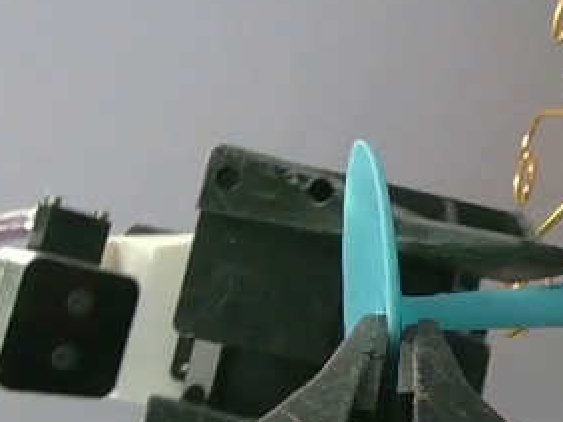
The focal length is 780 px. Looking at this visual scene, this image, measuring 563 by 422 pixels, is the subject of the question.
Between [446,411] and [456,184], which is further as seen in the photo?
[456,184]

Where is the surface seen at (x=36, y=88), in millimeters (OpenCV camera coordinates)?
(-233, -118, 822)

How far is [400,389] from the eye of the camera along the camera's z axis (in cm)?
10.5

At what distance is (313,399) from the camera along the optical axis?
100 millimetres

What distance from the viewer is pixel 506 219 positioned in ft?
0.783

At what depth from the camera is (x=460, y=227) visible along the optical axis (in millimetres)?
191

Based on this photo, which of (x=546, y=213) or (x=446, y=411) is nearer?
(x=446, y=411)

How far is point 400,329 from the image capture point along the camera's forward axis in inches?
5.34

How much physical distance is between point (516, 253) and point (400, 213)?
0.040m

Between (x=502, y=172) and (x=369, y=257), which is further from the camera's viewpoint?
(x=502, y=172)

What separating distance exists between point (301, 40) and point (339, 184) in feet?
1.952

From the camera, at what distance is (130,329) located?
0.893 ft

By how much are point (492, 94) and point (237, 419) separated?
2.091 ft

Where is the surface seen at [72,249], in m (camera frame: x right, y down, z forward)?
(-0.065, 0.013, 0.265)

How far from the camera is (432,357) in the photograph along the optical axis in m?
0.114

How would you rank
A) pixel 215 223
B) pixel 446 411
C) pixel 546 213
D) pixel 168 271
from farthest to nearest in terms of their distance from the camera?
pixel 546 213 > pixel 168 271 > pixel 215 223 > pixel 446 411

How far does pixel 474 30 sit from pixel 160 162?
347mm

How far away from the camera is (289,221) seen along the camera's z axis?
0.777 ft

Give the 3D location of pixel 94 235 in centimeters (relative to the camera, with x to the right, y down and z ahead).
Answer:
(-5.9, 0.8, 26.9)

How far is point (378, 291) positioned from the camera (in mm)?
162

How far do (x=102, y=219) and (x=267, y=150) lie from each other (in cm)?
55.1

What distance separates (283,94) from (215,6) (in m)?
0.107

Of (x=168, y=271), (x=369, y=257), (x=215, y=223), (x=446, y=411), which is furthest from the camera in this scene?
(x=168, y=271)
